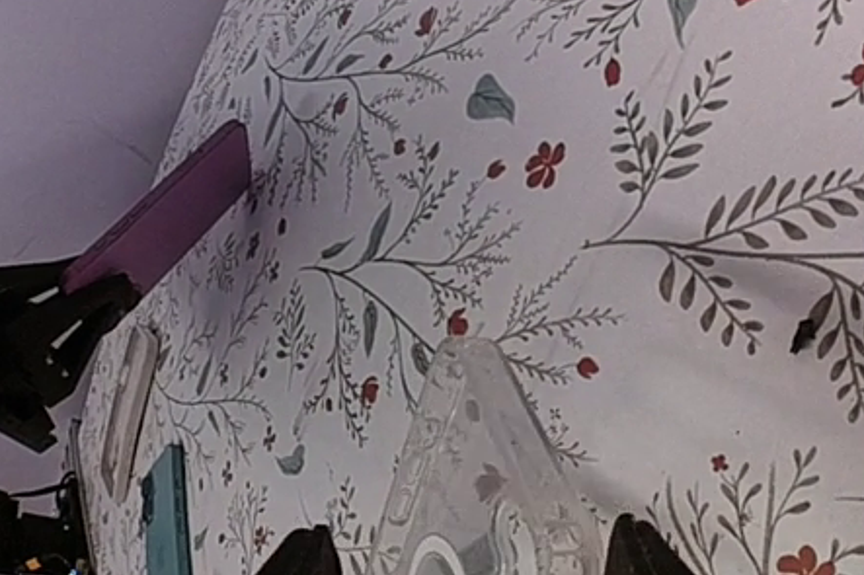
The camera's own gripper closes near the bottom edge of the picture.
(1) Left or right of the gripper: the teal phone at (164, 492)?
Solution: left
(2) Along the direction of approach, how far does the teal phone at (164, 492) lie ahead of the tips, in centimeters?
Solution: 20.8
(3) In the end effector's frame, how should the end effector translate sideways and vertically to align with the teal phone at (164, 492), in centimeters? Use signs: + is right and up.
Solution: (-19.3, -23.8)
